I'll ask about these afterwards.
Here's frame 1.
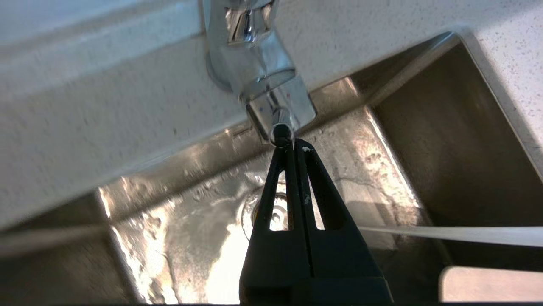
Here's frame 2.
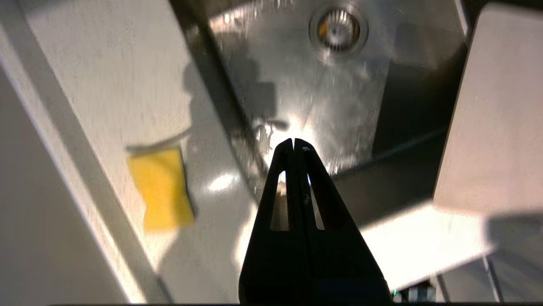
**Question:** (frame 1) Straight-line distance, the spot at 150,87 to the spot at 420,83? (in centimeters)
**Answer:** 33.6 cm

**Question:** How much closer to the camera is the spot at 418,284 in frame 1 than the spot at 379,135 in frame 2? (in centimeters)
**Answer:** 10.2 cm

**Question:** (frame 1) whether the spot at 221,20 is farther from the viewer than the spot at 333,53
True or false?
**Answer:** False

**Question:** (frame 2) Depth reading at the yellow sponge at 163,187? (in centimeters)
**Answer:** 33.2 cm

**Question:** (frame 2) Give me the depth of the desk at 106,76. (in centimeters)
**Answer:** 31.9 cm

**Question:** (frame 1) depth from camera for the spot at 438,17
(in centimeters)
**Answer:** 26.3 cm

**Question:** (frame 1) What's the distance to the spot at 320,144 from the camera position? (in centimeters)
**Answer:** 45.9 cm

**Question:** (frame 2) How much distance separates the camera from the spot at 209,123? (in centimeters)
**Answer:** 33.3 cm

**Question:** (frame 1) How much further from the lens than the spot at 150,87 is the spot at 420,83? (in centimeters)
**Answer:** 14.7 cm

